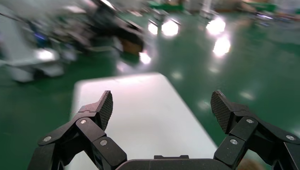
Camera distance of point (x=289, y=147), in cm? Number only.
8.1
